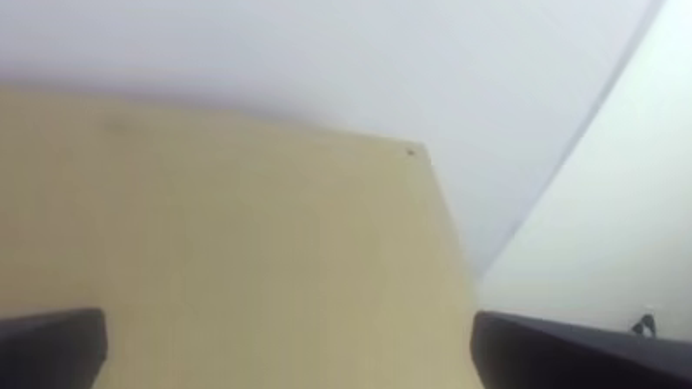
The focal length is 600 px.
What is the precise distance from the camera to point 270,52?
66.6 centimetres

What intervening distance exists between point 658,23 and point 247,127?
1.845ft

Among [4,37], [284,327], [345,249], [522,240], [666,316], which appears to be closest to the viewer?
[284,327]

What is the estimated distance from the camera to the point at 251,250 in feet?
1.513

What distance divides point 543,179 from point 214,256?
60.7cm

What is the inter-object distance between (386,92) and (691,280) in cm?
96.4

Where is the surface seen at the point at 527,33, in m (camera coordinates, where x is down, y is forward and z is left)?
(-0.196, 0.697, -0.227)

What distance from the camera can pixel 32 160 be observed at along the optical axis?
0.452m

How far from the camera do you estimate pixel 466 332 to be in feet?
1.531

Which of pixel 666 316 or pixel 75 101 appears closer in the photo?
pixel 75 101

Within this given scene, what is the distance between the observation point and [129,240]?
1.414 ft

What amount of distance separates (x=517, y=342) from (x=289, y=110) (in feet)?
2.148

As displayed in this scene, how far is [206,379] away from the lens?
0.372 m

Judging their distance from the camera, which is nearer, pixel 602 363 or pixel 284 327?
pixel 602 363

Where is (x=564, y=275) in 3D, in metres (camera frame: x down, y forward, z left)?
(0.157, 1.099, -0.424)

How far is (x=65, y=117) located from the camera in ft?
1.643

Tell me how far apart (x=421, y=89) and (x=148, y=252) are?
0.428 m

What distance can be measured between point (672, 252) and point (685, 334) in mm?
495

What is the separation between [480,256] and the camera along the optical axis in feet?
3.306

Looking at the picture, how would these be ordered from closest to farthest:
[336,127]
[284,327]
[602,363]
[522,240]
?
[602,363] → [284,327] → [336,127] → [522,240]

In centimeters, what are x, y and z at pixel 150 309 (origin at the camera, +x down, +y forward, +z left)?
(8.1, 39.5, 13.5)

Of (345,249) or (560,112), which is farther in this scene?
(560,112)

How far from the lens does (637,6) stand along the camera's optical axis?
0.684 meters
